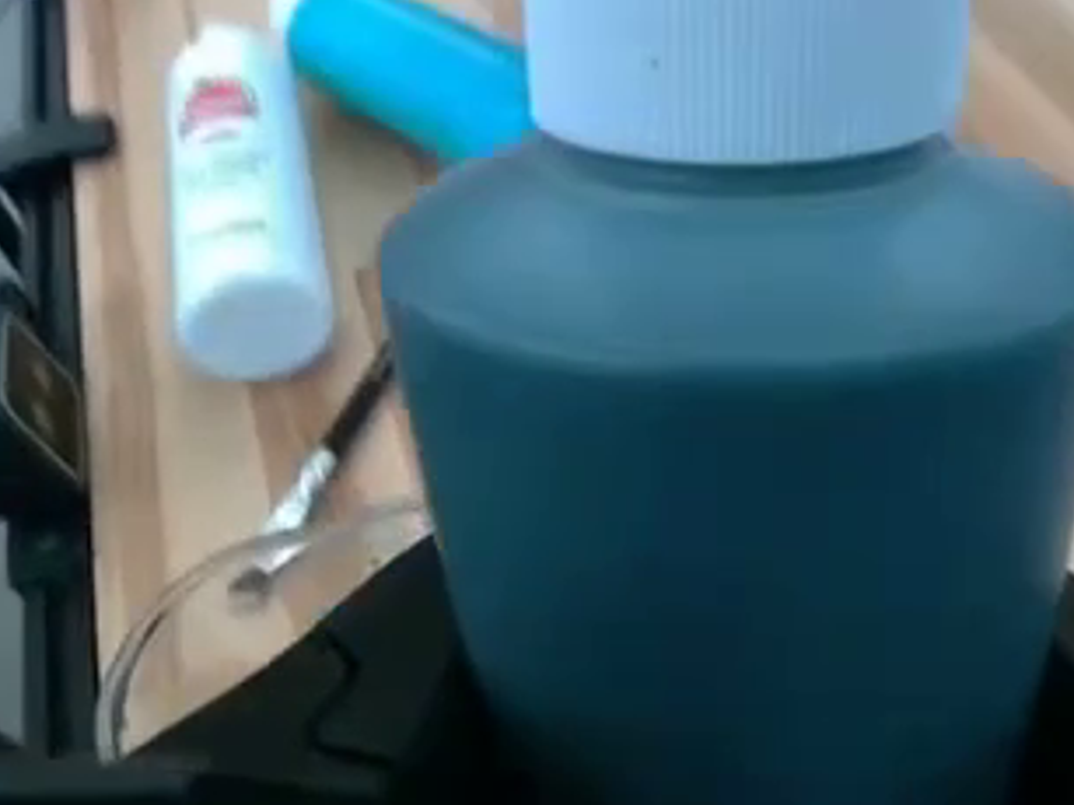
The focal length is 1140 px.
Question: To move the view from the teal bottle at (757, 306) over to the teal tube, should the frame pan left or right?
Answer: Left

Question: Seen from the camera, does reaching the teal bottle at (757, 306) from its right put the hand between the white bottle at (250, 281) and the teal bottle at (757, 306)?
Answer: No

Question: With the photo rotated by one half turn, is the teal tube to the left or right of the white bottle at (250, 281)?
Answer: Left

